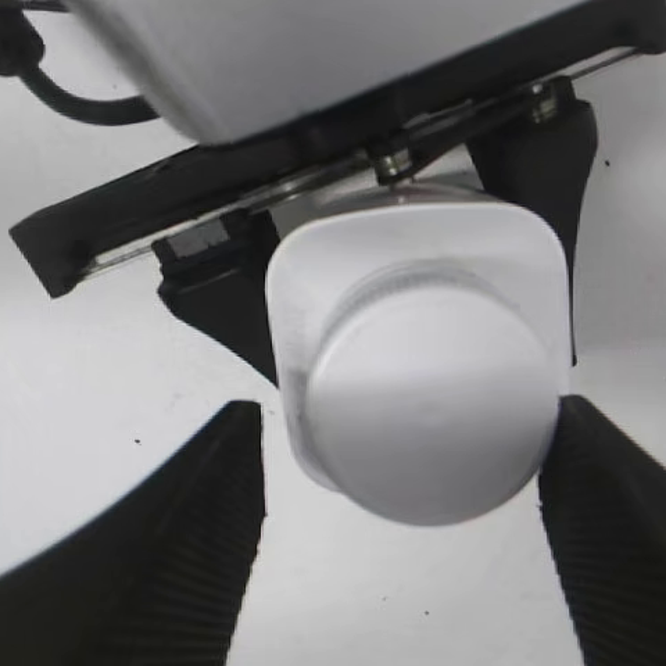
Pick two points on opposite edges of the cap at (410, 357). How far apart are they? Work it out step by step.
Real span ≈ 5.5 cm
Endpoints: (278, 376), (569, 335)
Span in the image = sqrt((569 - 278)^2 + (376 - 335)^2) = 294 px
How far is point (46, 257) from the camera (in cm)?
15.4
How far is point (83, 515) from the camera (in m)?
0.25
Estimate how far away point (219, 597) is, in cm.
9.8
